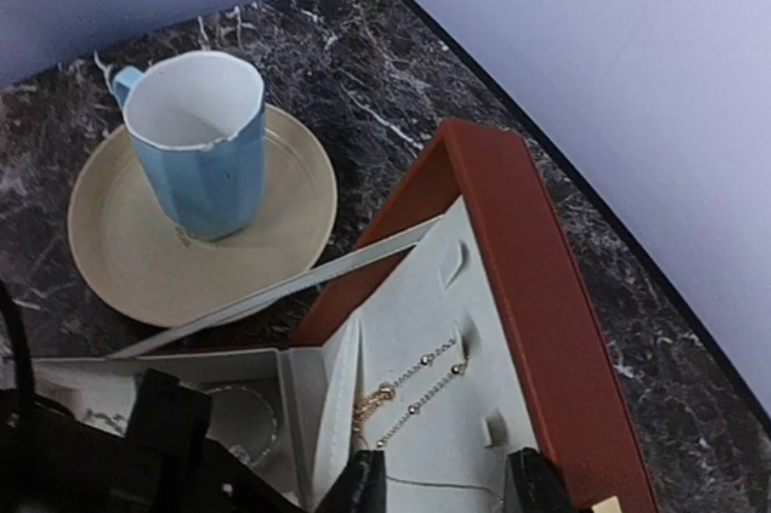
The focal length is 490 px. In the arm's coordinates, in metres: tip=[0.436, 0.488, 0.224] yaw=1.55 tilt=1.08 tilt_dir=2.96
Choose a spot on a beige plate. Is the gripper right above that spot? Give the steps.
Beige plate: at (163, 277)
Going straight down, the gripper lands at: (347, 500)
Error right in the image ≈ -0.140 m
Error up in the image ≈ 0.126 m
Image right, in the arm's axes = (cos(yaw), sin(yaw)) = (cos(1.55), sin(1.55)) = (0.021, 1.000)
Image up, in the arm's axes = (-sin(yaw), cos(yaw)) = (-1.000, 0.021)
Move = error right × image right + error up × image up = -0.140 × (0.021, 1.000) + 0.126 × (-1.000, 0.021) = (-0.129, -0.137) m
New position = tip + move = (0.436, 0.488) + (-0.129, -0.137) = (0.307, 0.351) m
Length of the move = √((-0.129)² + (-0.137)²) = 0.188 m
Lined up (within 0.02 m)? 0.188 ≥ 0.02, so no
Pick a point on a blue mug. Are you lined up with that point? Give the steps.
Blue mug: at (192, 107)
Going straight down, the gripper lands at: (347, 500)
Error right in the image ≈ -0.135 m
Error up in the image ≈ 0.214 m
Image right, in the arm's axes = (cos(yaw), sin(yaw)) = (cos(1.55), sin(1.55)) = (0.021, 1.000)
Image up, in the arm's axes = (-sin(yaw), cos(yaw)) = (-1.000, 0.021)
Move = error right × image right + error up × image up = -0.135 × (0.021, 1.000) + 0.214 × (-1.000, 0.021) = (-0.217, -0.131) m
New position = tip + move = (0.436, 0.488) + (-0.217, -0.131) = (0.219, 0.357) m
Length of the move = √((-0.217)² + (-0.131)²) = 0.253 m
Lined up (within 0.02 m)? 0.253 ≥ 0.02, so no
